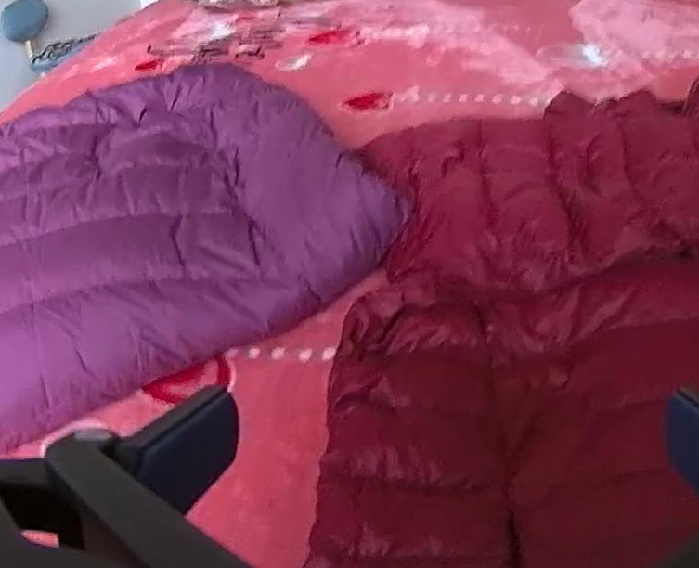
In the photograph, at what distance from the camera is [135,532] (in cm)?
7.5

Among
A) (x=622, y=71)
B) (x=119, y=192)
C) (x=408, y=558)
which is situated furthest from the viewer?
(x=622, y=71)

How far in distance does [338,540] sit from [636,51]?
655mm

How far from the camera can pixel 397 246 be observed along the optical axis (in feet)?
1.325

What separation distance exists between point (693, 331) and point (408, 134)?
245 millimetres

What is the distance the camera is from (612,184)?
38.2 centimetres

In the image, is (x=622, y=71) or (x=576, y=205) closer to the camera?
(x=576, y=205)

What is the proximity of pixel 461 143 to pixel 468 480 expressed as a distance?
24.3 centimetres

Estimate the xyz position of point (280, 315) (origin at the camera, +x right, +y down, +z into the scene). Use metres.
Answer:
(-0.039, 0.018, 0.390)

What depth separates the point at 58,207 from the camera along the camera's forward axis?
401 millimetres

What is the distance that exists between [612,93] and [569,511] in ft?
1.577

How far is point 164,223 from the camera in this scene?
1.316 feet

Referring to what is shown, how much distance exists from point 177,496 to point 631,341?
0.276 metres

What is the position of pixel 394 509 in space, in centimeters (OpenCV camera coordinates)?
(1.6, 9.0, 26.7)

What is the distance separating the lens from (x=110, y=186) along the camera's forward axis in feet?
1.370

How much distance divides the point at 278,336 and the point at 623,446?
0.206m

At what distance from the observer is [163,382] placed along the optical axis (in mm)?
380

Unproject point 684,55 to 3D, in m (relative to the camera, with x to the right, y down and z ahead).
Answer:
(0.372, -0.257, 0.683)

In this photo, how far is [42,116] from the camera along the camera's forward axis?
0.512 m

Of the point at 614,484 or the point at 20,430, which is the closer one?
the point at 614,484

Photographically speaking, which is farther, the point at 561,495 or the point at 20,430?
the point at 20,430

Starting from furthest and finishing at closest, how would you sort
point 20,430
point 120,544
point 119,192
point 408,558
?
point 119,192 → point 20,430 → point 408,558 → point 120,544

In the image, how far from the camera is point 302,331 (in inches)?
15.89
